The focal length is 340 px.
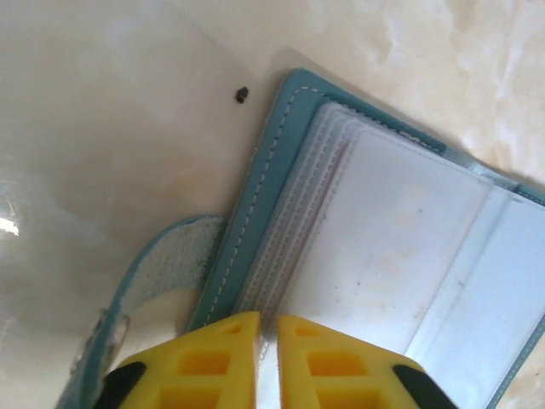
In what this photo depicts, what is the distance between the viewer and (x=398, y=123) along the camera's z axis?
0.311 feet

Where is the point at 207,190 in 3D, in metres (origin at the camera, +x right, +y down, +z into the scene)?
(-0.015, -0.004, 0.085)

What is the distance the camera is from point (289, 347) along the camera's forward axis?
0.234ft

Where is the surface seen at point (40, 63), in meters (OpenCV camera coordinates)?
(-0.044, -0.028, 0.065)

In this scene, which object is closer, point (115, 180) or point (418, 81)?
point (115, 180)

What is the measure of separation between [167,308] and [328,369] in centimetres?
4.6

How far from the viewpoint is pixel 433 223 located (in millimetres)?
102

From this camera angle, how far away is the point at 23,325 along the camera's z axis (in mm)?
80

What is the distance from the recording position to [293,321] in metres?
0.084

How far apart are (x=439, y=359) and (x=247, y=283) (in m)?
0.093

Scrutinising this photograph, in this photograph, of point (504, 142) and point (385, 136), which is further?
point (504, 142)

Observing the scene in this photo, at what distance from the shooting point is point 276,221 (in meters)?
0.088

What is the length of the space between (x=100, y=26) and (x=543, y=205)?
0.155 m

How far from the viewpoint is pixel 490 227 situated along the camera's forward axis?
11.6 cm

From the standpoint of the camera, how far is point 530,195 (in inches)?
4.85

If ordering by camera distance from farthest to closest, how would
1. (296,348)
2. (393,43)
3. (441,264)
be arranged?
(441,264) → (393,43) → (296,348)

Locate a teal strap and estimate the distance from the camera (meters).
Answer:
(153, 264), 0.082 meters

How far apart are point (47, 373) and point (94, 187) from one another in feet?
0.171
